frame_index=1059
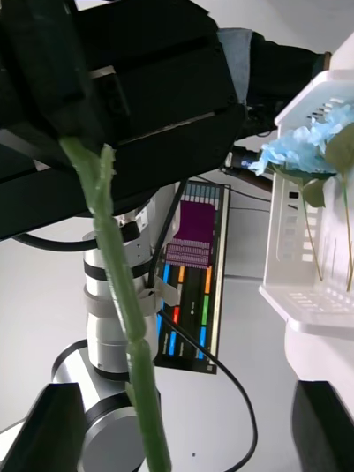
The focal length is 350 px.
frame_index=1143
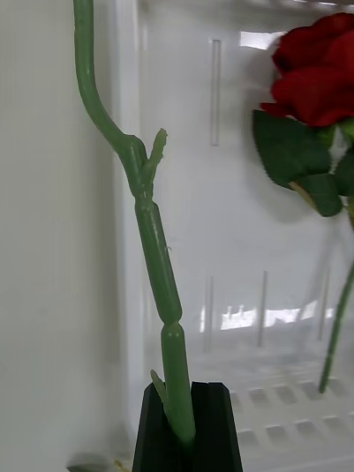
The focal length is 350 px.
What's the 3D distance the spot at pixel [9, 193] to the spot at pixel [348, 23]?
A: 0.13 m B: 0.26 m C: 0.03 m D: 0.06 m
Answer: B
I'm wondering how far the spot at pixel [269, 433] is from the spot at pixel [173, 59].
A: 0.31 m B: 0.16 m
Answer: A
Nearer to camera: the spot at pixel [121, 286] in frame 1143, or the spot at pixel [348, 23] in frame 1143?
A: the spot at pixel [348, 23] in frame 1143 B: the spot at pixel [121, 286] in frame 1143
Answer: A
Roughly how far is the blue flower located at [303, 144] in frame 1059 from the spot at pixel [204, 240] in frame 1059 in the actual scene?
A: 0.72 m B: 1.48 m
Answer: B
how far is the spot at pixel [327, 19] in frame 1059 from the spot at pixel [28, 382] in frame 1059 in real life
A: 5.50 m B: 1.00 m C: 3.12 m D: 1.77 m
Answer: C
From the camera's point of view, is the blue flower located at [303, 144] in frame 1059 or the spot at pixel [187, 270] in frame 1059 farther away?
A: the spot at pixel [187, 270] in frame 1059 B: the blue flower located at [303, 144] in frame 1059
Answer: A
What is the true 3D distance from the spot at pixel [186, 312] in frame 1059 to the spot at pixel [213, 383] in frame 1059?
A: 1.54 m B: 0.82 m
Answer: B
